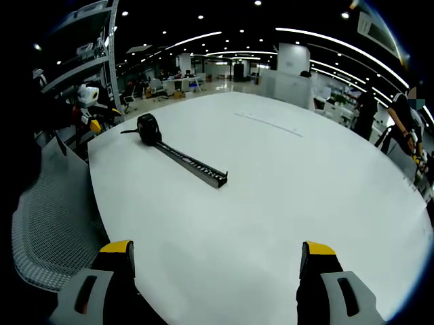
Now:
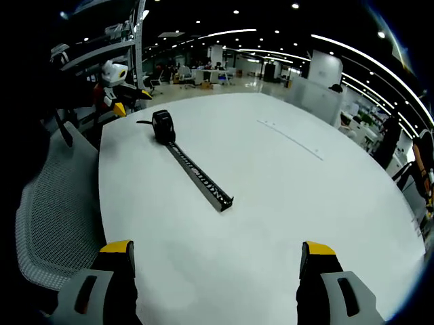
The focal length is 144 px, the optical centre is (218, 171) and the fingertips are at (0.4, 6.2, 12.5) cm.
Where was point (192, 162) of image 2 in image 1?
[182, 153]
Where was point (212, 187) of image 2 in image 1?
[205, 169]
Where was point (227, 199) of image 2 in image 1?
[221, 175]
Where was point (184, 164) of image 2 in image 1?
[175, 157]
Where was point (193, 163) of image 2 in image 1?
[183, 154]
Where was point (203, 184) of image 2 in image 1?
[196, 168]
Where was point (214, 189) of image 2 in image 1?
[208, 171]
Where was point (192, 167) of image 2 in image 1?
[182, 157]
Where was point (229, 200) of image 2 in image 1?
[224, 175]
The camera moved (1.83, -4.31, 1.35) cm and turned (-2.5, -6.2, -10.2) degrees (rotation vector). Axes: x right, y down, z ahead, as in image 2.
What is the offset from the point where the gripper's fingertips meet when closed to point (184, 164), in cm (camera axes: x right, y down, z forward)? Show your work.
Same point in image 1: (175, 157)
Lens distortion: small
With the camera's turn undone = (175, 157) rotated by (2.5, 6.2, 10.2) degrees = (195, 145)
Shift in y = 145 − 164 = -19 px
Pixels from centre = 145 − 171 = -26 px
Depth = (focal length × move down − pixels from centre × move ahead) ÷ shift = (144 × (-4.31) − (-26) × 1.35) ÷ (-19) = (-620.64 − (-35.1)) ÷ (-19) = -585.54 ÷ (-19) = 30.8 cm
Right of the camera = (x − centre x) × depth ÷ focal length = (184 − 218) × 30.8 ÷ 144 = -7.3 cm
Down from the camera = (y − centre y) × depth ÷ focal length = (164 − 171) × 30.8 ÷ 144 = -1.5 cm
Offset = (right, down, depth) − fingertips = (-7.3, -1.5, 30.8) − (0.4, 6.2, 12.5) = (-7.7, -7.7, 18.3) cm
Is that point where the fingertips would close? no
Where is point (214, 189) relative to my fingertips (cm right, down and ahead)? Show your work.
Same point in image 1: (208, 171)
Lens distortion: small
With the camera's turn undone = (208, 171) rotated by (2.5, 6.2, 10.2) degrees = (224, 164)
Shift in y = 164 − 189 = -25 px
Pixels from centre = 164 − 171 = -7 px
Depth = (focal length × move down − pixels from centre × move ahead) ÷ shift = (144 × (-4.31) − (-7) × 1.35) ÷ (-25) = (-620.64 − (-9.45)) ÷ (-25) = -611.19 ÷ (-25) = 24.4 cm
Right of the camera ≈ -0.6 cm
Down from the camera ≈ 3.2 cm
Offset = (right, down, depth) − fingertips = (-0.6, 3.2, 24.4) − (0.4, 6.2, 12.5) = (-1.0, -3.0, 11.9) cm
Is that point where the fingertips would close? no
